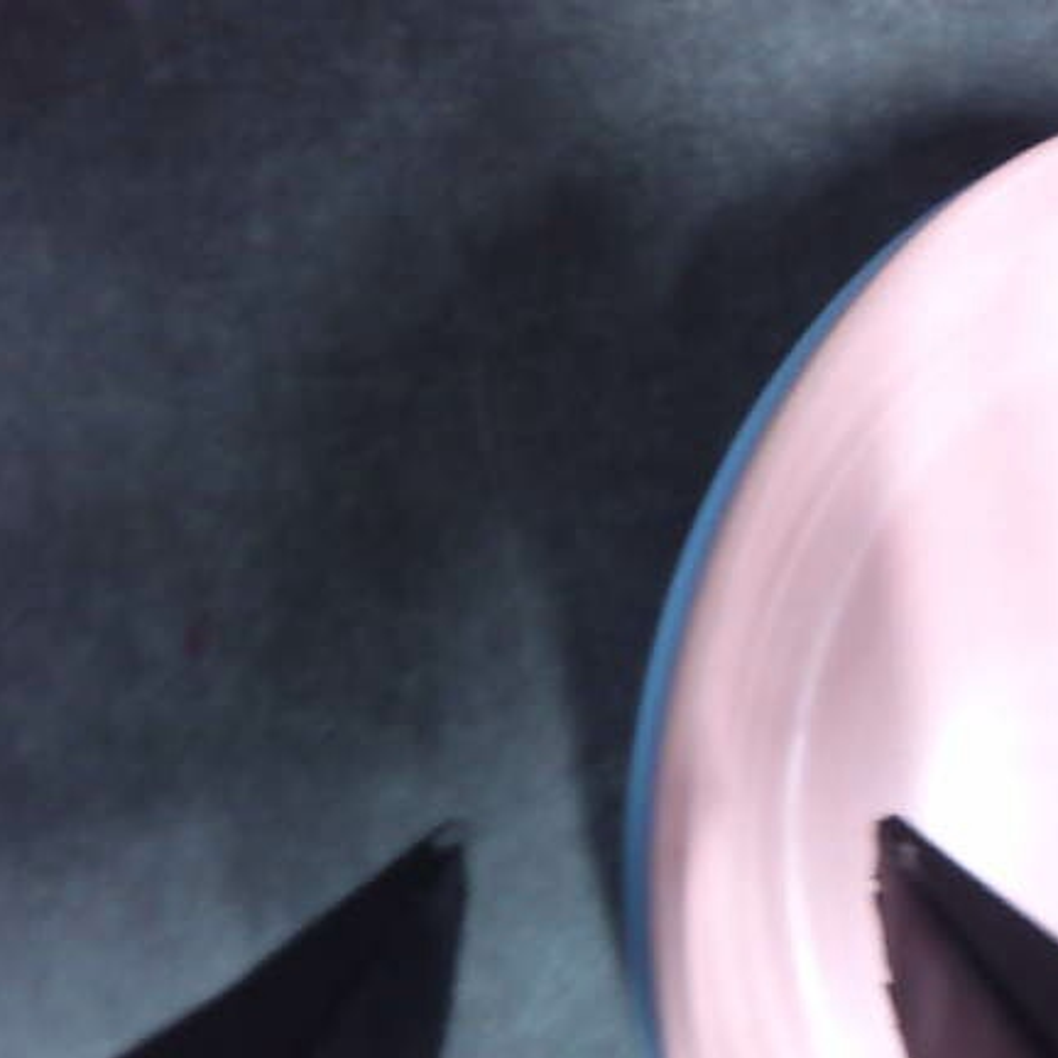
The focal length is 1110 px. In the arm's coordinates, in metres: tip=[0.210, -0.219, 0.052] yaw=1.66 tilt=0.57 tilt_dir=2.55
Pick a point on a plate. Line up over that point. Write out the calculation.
Plate: at (1049, 637)
Where the gripper would land: (665, 849)
Gap right in the image ≈ 0.072 m
Gap up in the image ≈ 0.025 m
Image right, in the arm's axes = (cos(yaw), sin(yaw)) = (cos(1.66), sin(1.66)) = (-0.089, 0.996)
Image up, in the arm's axes = (-sin(yaw), cos(yaw)) = (-0.996, -0.089)
Move = gap right × image right + gap up × image up = 0.072 × (-0.089, 0.996) + 0.025 × (-0.996, -0.089) = (-0.031, 0.069) m
Goal = tip + move = (0.210, -0.219) + (-0.031, 0.069) = (0.179, -0.150) m
Distance to move = √((-0.031)² + 0.069²) = 0.076 m
Lined up to begin with (within 0.02 m)? 0.076 ≥ 0.02, so no
